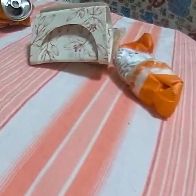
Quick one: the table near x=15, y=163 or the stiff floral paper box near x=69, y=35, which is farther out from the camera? The stiff floral paper box
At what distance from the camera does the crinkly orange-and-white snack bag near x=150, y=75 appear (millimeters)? Approx. 195 mm
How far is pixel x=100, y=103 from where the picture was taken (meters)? Approx. 0.191 m
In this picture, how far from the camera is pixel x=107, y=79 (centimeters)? Approx. 22.3 cm
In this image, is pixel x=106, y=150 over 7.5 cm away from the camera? Yes
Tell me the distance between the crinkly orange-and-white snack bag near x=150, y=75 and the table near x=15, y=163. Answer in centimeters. Approx. 13.5 cm
